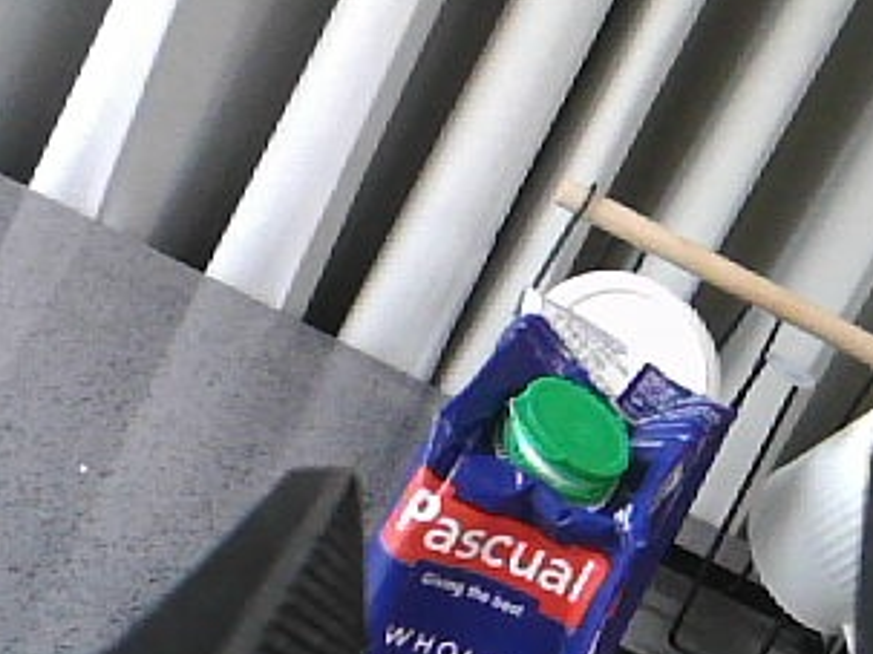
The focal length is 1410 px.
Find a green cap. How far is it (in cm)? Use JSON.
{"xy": [569, 439], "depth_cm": 32.8}
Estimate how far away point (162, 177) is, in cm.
80.8
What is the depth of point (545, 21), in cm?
77.5
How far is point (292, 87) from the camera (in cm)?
83.2
